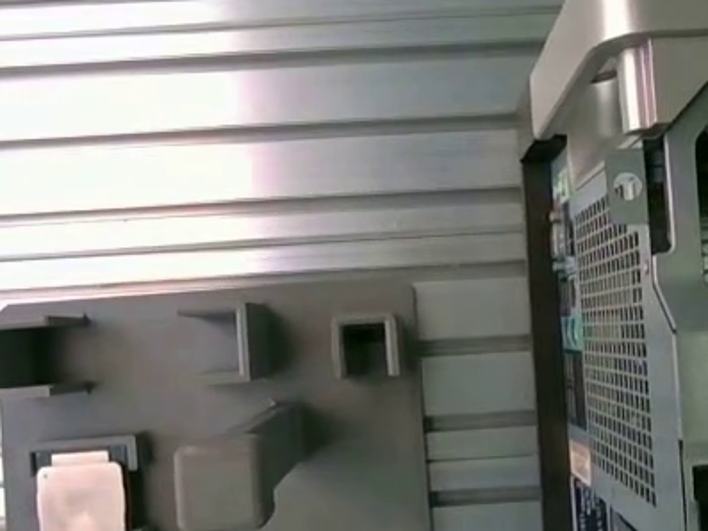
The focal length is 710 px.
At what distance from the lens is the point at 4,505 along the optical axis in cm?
37.4

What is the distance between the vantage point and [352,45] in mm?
390

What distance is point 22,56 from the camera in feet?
1.32

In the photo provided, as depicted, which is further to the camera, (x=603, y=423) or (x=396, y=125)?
(x=396, y=125)

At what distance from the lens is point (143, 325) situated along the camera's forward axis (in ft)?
1.24

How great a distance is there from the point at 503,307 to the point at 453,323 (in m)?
0.03

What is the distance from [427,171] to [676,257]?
0.600ft

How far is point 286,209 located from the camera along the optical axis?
1.260 ft

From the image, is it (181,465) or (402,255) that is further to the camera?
(402,255)

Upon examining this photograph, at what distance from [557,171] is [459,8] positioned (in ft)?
0.36

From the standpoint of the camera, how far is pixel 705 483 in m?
0.19

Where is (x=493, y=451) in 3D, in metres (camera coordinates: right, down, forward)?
(0.073, 0.098, 0.363)

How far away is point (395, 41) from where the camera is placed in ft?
1.27

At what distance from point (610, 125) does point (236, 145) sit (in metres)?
0.21

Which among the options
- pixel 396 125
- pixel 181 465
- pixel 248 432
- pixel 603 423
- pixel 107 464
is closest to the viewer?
pixel 181 465

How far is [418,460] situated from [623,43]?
23.0 cm

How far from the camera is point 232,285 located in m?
0.38

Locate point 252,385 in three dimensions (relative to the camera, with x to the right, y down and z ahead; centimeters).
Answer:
(-5.2, 6.3, 37.0)

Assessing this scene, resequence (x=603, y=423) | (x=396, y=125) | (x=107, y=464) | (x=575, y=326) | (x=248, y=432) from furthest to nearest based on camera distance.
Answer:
(x=396, y=125), (x=107, y=464), (x=575, y=326), (x=603, y=423), (x=248, y=432)

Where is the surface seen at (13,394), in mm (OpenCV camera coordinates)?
(-158, 61, 340)

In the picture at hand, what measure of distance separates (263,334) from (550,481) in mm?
163

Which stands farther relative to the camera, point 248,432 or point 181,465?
point 248,432

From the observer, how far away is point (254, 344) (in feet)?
1.13
